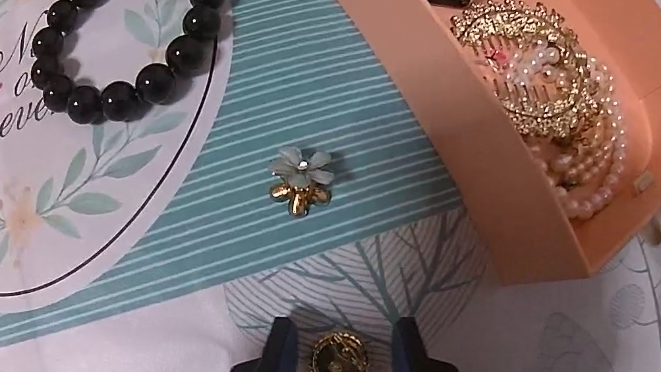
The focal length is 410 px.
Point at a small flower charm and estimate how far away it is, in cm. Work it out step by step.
Pixel: (303, 180)
Edges: (296, 216), (303, 157)
Span in pixels = √((303 - 296)² + (216 - 157)²) = 59 px
True span ≈ 2.1 cm
Depth = focal length · true span / span in pixels = 410 · 2.1 / 59 = 14.6 cm
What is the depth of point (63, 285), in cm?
12.2
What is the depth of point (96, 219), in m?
0.13
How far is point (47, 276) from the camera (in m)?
0.12
